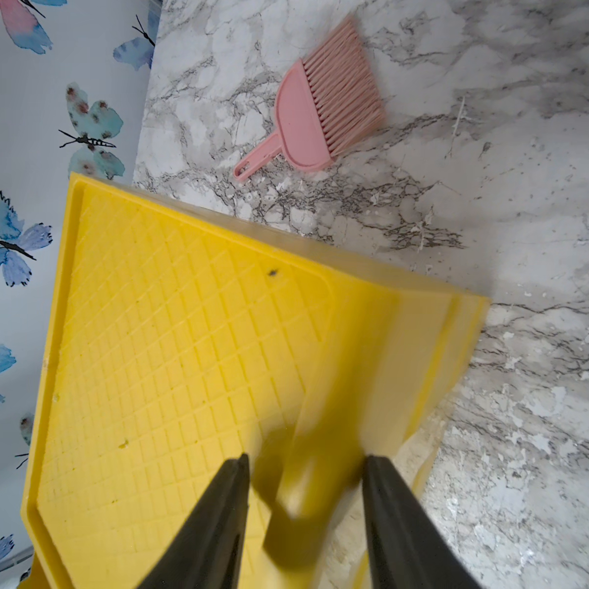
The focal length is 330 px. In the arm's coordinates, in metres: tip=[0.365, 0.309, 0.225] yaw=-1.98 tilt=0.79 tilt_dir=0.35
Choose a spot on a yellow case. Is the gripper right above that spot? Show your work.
Yellow case: pixel (233, 338)
Spot straight below the gripper: (298, 480)
Gap right in the image ≈ -0.022 m
Gap up in the image ≈ 0.037 m
Image right, in the arm's axes = (cos(yaw), sin(yaw)) = (cos(-1.98), sin(-1.98)) = (-0.398, -0.917)
Image up, in the arm's axes = (-sin(yaw), cos(yaw)) = (0.917, -0.398)
Move = gap right · image right + gap up · image up = -0.022 · (-0.398, -0.917) + 0.037 · (0.917, -0.398) = (0.043, 0.005) m
New position = tip + move = (0.365, 0.309) + (0.043, 0.005) = (0.408, 0.314) m
Length of the move = √(0.043² + 0.005²) = 0.043 m
Lined up (within 0.02 m)? 0.043 ≥ 0.02, so no
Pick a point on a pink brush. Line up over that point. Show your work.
Pink brush: pixel (328, 105)
Spot straight below the gripper: (298, 480)
Gap right in the image ≈ -0.103 m (measured parallel to the ground, though from here the point appears right of the landing spot)
Gap up in the image ≈ 0.248 m
Image right, in the arm's axes = (cos(yaw), sin(yaw)) = (cos(-1.98), sin(-1.98)) = (-0.398, -0.917)
Image up, in the arm's axes = (-sin(yaw), cos(yaw)) = (0.917, -0.398)
Move = gap right · image right + gap up · image up = -0.103 · (-0.398, -0.917) + 0.248 · (0.917, -0.398) = (0.268, -0.004) m
New position = tip + move = (0.365, 0.309) + (0.268, -0.004) = (0.633, 0.305) m
Length of the move = √(0.268² + (-0.004)²) = 0.268 m
Lined up already (within 0.02 m)? 0.268 ≥ 0.02, so no
